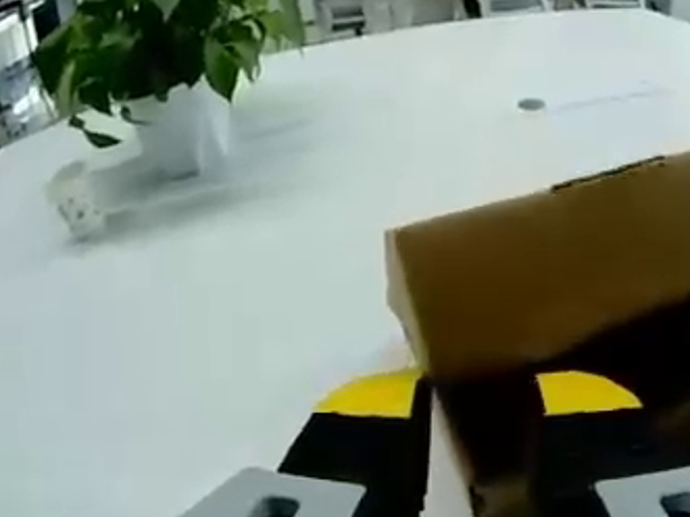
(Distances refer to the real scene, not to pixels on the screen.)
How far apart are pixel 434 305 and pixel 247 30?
51.3 cm

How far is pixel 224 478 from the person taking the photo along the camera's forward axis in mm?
256

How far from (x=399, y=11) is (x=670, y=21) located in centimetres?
204.3

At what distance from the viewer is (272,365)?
0.316 meters

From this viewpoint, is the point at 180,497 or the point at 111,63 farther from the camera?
the point at 111,63

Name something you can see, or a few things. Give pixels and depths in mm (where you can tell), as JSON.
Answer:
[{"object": "bench", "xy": [215, 284], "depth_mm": 397}, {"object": "shoe box", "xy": [674, 347]}]

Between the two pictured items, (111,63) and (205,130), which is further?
(205,130)

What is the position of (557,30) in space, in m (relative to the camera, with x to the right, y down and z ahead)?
(0.460, -0.513, 0.809)

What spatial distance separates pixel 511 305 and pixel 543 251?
0.050ft

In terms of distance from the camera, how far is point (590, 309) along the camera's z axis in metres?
0.096

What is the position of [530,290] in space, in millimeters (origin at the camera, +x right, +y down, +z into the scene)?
(43, 8, 97)

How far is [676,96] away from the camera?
47.8 centimetres

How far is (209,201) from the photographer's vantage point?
20.26 inches

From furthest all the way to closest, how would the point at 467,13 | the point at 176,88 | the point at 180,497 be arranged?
the point at 467,13 > the point at 176,88 > the point at 180,497

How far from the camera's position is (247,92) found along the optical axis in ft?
2.646

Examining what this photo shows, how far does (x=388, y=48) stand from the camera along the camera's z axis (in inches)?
33.92

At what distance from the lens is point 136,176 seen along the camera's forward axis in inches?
24.48

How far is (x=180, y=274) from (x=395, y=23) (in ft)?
8.733
